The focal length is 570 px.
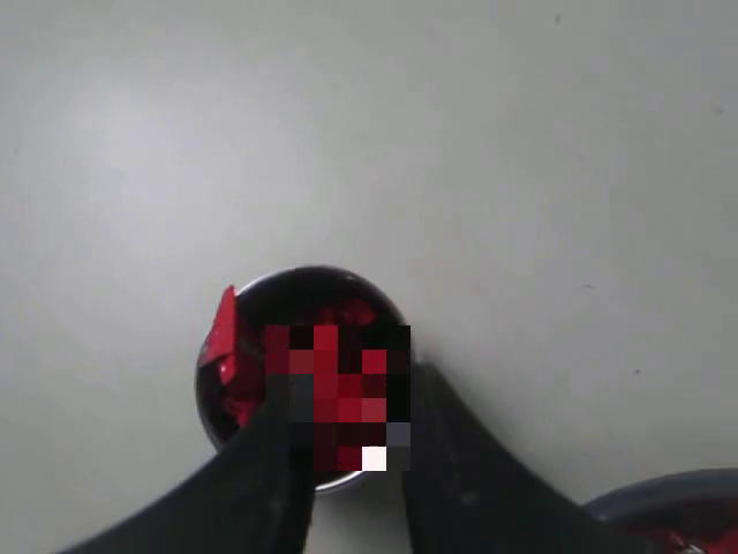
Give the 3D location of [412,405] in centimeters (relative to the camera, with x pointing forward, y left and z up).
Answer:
(10.3, -0.8, -2.8)

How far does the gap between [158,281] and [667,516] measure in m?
0.22

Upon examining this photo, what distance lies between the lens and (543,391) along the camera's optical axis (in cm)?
23.4

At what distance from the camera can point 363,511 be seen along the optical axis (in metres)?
0.23

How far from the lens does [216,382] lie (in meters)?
0.18

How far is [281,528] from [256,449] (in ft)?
0.05

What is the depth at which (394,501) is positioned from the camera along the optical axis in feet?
0.75

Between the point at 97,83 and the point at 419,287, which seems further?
the point at 97,83

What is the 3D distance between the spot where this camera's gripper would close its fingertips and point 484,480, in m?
0.05

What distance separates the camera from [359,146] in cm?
27.3

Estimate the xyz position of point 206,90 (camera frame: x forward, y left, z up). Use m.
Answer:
(0.292, 0.082, 0.083)

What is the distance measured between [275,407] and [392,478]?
0.15m

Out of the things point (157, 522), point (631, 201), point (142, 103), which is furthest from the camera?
point (142, 103)

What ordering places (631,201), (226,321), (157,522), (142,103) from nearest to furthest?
1. (157,522)
2. (226,321)
3. (631,201)
4. (142,103)

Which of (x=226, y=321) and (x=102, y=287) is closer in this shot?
(x=226, y=321)

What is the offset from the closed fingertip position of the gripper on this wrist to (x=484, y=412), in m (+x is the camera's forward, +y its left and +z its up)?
(0.114, -0.049, -0.033)

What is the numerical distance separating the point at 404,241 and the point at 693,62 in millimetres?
157

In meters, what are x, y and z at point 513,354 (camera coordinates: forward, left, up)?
(0.239, -0.061, -0.042)

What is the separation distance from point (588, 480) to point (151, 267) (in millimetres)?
209

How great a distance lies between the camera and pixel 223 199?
274 mm

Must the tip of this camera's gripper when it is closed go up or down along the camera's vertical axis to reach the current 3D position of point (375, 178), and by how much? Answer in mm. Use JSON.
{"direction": "up", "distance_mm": 67}

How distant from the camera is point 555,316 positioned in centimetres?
24.1

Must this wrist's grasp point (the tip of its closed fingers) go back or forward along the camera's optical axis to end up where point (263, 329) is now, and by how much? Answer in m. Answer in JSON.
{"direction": "forward", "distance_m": 0.074}

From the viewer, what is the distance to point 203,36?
30.1cm

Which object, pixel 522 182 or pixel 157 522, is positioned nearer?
pixel 157 522

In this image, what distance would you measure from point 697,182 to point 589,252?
0.06 m

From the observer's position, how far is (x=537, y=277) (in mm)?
246
